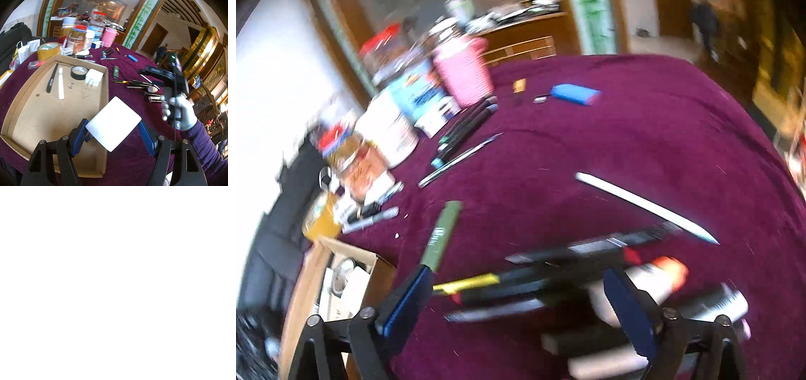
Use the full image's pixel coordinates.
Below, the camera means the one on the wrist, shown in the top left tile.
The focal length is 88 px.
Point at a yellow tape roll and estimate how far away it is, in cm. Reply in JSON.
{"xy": [48, 50], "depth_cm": 22.4}
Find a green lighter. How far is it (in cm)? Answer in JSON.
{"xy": [116, 71], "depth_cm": 35.0}
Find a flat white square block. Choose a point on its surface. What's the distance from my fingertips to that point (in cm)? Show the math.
Where the fingertips would meet: at (113, 119), depth ≈ 13.1 cm
Flat white square block: at (114, 121), depth ≈ 11.2 cm
Ahead = object depth − fingertip depth = 11.2 − 13.1 = -1.9 cm
Right of the fingertips ≈ 0.1 cm
Down from the fingertips ≈ -0.1 cm
Straight-line distance = √(ahead² + right² + down²) = √((-1.9)² + 0.1² + (-0.1)²) = 1.9 cm
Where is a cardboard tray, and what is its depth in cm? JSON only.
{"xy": [106, 91], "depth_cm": 21.6}
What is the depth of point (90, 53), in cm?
39.6
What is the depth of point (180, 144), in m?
0.061
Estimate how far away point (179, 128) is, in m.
0.170
